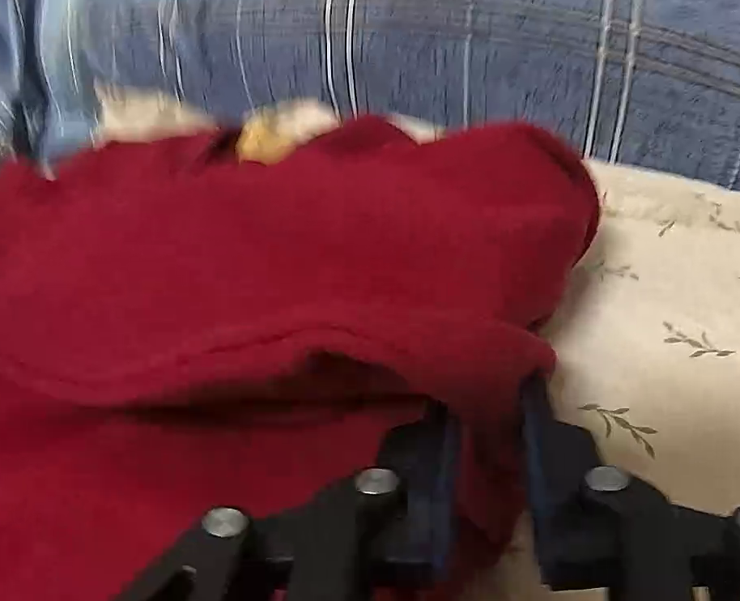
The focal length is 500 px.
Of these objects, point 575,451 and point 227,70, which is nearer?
point 575,451

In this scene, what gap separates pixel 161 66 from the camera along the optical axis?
0.33 metres

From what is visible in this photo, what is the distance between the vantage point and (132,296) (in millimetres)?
154

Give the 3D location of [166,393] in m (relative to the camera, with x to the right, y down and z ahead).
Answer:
(-0.058, 0.027, 0.130)

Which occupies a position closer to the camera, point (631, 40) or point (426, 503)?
point (426, 503)

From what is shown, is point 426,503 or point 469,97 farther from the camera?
point 469,97

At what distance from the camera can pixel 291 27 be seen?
0.883ft

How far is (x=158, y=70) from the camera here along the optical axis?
0.33 meters

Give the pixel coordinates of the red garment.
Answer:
[230,251]

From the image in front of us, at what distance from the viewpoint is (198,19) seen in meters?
0.29

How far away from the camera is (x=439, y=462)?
83 mm

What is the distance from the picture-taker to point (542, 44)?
0.712 feet

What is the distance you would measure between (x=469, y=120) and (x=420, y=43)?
5.2 cm

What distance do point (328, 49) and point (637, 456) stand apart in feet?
0.87

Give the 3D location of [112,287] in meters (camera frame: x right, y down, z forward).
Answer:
(-0.093, -0.002, 0.158)

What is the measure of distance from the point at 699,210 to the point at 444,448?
19.8 centimetres

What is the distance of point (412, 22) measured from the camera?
0.24 metres

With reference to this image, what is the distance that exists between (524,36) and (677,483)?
0.721ft
